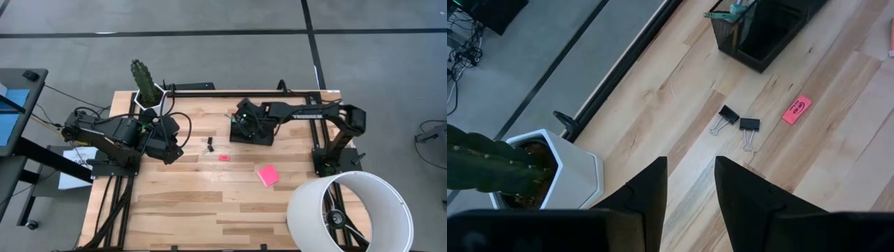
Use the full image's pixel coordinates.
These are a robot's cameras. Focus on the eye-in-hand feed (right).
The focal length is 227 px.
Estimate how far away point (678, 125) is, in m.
0.44
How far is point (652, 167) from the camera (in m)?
0.09
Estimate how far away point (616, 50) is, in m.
1.67
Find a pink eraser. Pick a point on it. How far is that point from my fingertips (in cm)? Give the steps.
Where the fingertips would meet: pixel (693, 167), depth ≈ 11.0 cm
Pink eraser: pixel (796, 110), depth ≈ 37.8 cm
Ahead = object depth − fingertip depth = 37.8 − 11.0 = 26.8 cm
Right of the fingertips ≈ 19.9 cm
Down from the fingertips ≈ -4.9 cm
Total distance = √(ahead² + right² + down²) = √(26.8² + 19.9² + (-4.9)²) = 33.7 cm
